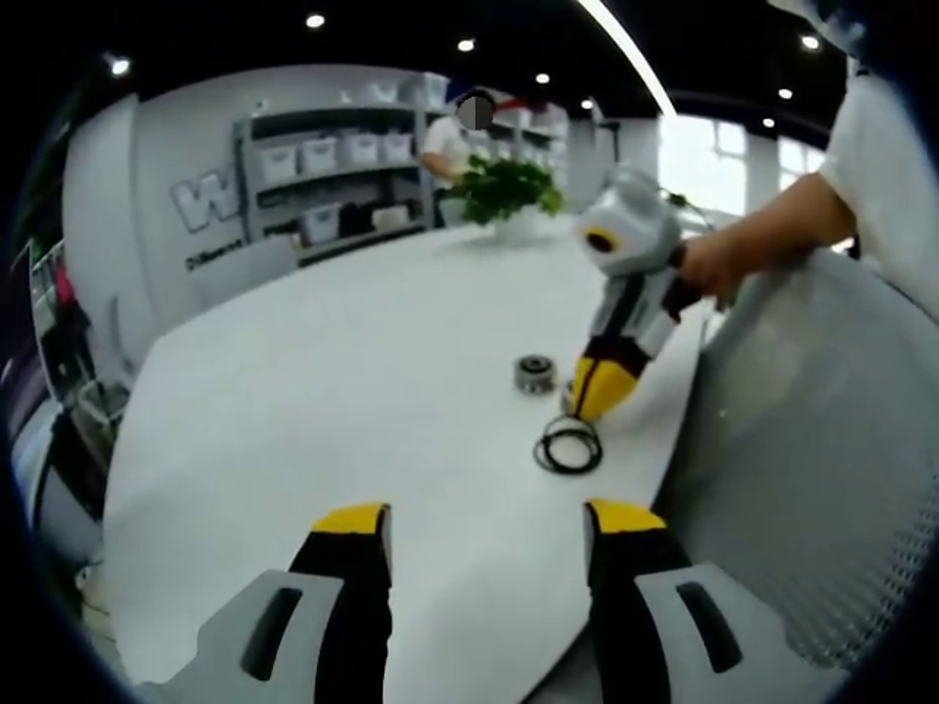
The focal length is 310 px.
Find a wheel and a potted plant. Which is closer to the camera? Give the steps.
Wheel: pixel (533, 373), depth ≈ 28.4 cm
Potted plant: pixel (506, 188), depth ≈ 81.6 cm
Comparison: 28.4 < 81.6
Answer: wheel
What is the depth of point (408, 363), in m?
0.353
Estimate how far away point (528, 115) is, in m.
2.871
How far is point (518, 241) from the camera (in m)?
0.929
